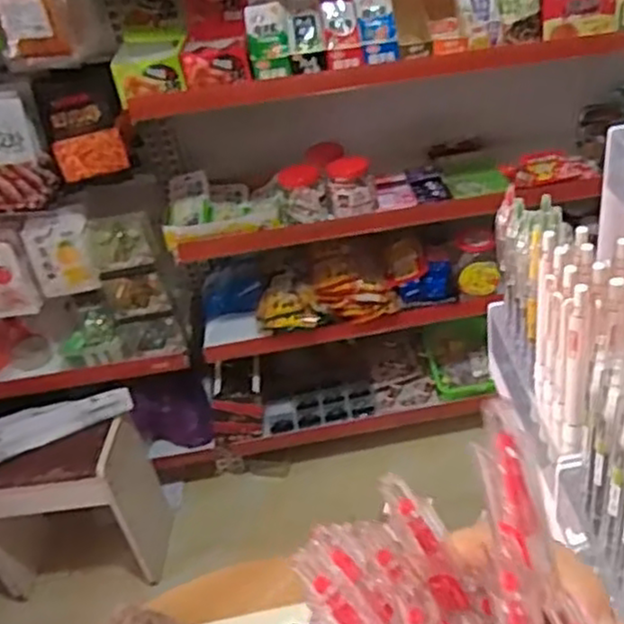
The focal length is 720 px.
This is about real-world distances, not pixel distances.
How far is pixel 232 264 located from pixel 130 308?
0.978 ft

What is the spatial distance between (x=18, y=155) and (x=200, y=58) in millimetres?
405

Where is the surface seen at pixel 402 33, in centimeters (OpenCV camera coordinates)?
(18.8, -57.1, 143.8)

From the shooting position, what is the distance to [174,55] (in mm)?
1347

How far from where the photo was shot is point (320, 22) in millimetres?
1397

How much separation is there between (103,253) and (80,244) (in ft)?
0.180

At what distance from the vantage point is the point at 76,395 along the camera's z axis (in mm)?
1718

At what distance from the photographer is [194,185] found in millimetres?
1618

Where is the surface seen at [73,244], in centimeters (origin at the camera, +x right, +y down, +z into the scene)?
(-48.7, -14.3, 156.2)

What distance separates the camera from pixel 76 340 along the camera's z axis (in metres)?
1.696

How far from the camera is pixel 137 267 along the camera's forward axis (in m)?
1.568

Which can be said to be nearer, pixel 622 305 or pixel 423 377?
pixel 622 305

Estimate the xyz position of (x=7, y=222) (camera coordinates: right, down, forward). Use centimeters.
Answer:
(-61.3, -18.6, 155.5)

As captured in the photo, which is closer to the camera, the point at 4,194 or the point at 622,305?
the point at 622,305

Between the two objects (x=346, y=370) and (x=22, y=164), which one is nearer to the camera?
(x=22, y=164)

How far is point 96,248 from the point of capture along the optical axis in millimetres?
1551

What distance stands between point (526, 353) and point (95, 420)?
125.5 cm

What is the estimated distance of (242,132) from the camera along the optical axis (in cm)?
171.6

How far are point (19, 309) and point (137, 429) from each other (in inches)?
14.70

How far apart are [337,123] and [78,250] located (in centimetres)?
65.1

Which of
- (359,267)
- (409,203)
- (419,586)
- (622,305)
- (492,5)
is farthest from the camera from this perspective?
(359,267)

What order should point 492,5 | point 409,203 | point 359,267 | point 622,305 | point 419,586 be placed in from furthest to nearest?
1. point 359,267
2. point 409,203
3. point 492,5
4. point 622,305
5. point 419,586

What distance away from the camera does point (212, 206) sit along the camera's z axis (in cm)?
158.7
